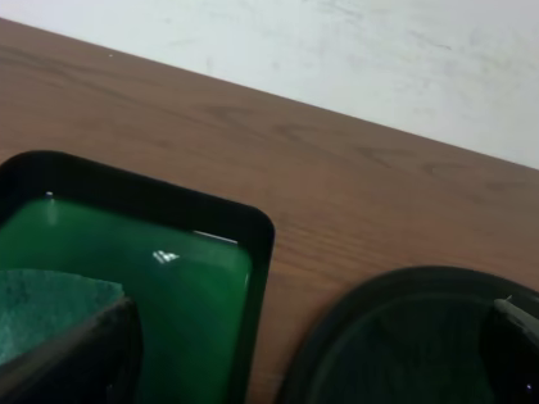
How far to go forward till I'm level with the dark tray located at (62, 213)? Around 18.0 centimetres
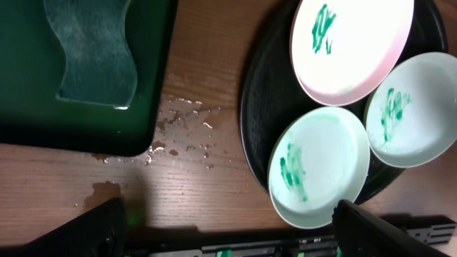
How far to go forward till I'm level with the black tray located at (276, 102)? Around 22.8 centimetres
